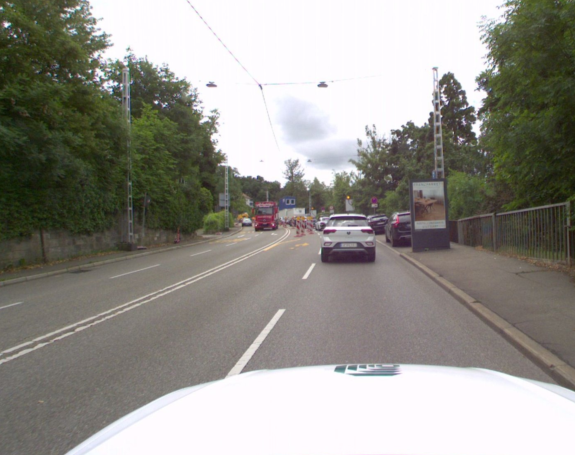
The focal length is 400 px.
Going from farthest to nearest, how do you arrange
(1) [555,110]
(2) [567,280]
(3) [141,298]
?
(3) [141,298], (2) [567,280], (1) [555,110]

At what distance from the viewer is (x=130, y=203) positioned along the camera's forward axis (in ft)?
76.4

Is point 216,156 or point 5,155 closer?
point 5,155

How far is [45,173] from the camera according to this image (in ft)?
51.5

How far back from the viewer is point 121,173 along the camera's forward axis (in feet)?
70.3

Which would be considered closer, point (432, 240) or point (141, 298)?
point (141, 298)

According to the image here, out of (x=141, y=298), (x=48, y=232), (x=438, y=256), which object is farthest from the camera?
(x=48, y=232)

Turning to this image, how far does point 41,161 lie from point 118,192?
6.58 meters

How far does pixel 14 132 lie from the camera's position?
14.1 meters

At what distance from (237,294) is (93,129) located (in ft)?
44.7

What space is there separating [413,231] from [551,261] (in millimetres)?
6140

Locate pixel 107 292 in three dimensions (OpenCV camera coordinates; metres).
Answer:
(-3.75, 1.37, 9.67)

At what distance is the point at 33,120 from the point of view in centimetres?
1603

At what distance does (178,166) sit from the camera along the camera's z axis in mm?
29882

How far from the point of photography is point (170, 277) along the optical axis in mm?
11494

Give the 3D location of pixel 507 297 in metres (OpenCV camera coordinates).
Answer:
(3.54, 1.11, 5.92)

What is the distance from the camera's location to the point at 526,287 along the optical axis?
6.45 meters

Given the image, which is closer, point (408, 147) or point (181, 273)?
point (181, 273)

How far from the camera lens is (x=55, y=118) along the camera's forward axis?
1546 cm

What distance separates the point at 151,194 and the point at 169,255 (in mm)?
6971

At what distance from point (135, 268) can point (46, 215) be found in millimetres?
4622

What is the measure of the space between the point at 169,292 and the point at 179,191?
21194 mm

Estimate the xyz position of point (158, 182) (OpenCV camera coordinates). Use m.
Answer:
(-7.36, -2.70, 25.87)
